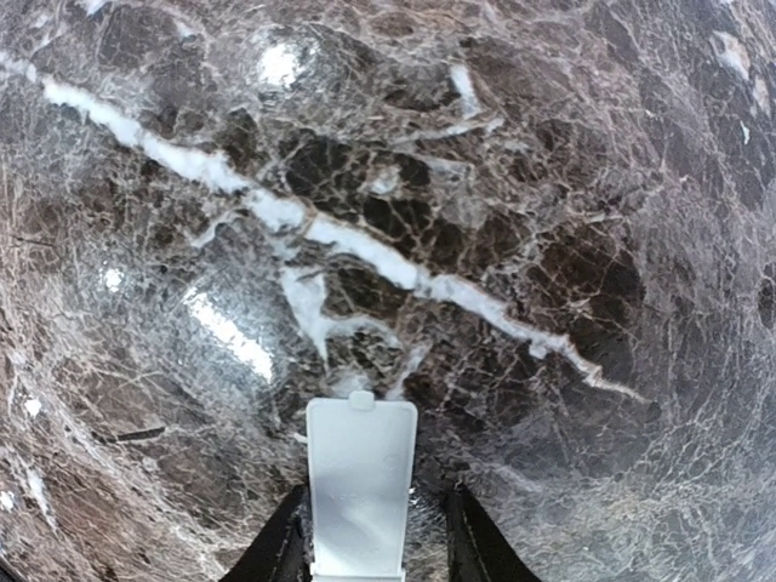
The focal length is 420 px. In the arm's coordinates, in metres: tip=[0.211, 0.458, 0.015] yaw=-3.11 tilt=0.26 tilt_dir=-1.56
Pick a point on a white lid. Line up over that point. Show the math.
White lid: pixel (359, 437)
Spot straight below the gripper: (378, 501)
Offset right in the image: about -0.004 m
Offset up in the image: about 0.019 m
Image right, in the arm's axes = (cos(yaw), sin(yaw)) = (cos(-3.11), sin(-3.11)) = (-1.000, -0.032)
Image up, in the arm's axes = (-sin(yaw), cos(yaw)) = (0.032, -1.000)
Move = offset right * image right + offset up * image up = -0.004 * (-1.000, -0.032) + 0.019 * (0.032, -1.000) = (0.005, -0.019) m
Target = tip + move = (0.211, 0.458) + (0.005, -0.019) = (0.216, 0.439) m
Length of the move = sqrt(0.005^2 + (-0.019)^2) = 0.01965 m
Lined up before the move (within 0.02 m)? 0.01965 < 0.02, so yes
